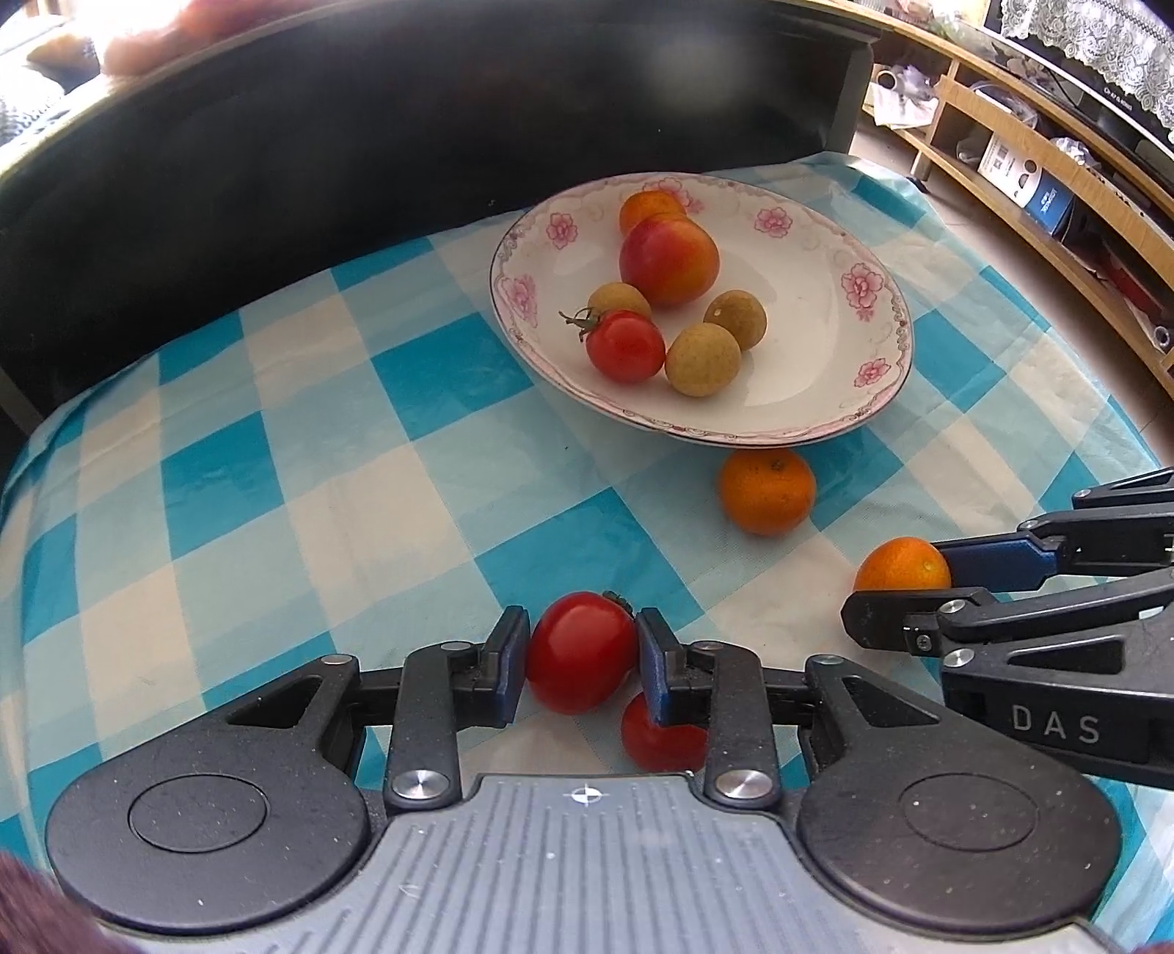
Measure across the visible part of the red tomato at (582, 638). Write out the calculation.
Actual size ≈ 3.3 cm
Opposite edges: (582, 591), (582, 713)
Size in pixels = 713 − 591 = 122 px
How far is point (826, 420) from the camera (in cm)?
17.6
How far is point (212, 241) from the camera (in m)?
0.208
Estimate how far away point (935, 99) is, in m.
0.803
